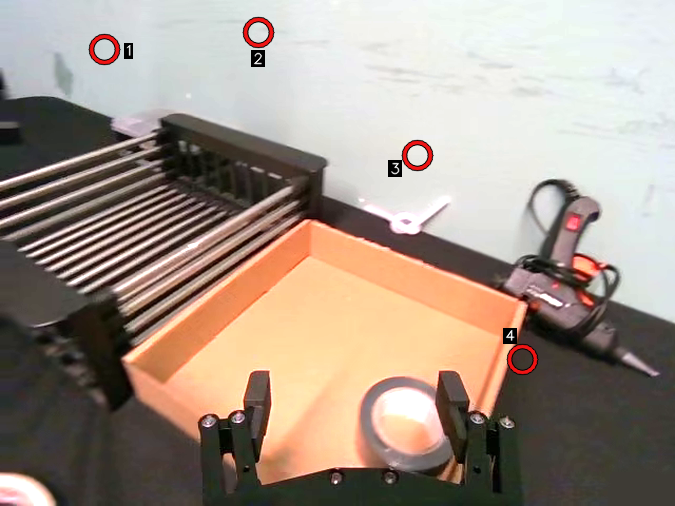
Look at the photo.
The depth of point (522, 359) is 323 mm.
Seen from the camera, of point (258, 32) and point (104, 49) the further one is point (104, 49).
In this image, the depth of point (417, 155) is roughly 422 mm.
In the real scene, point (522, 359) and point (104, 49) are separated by 699 mm, point to point.
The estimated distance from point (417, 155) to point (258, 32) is 222 mm.
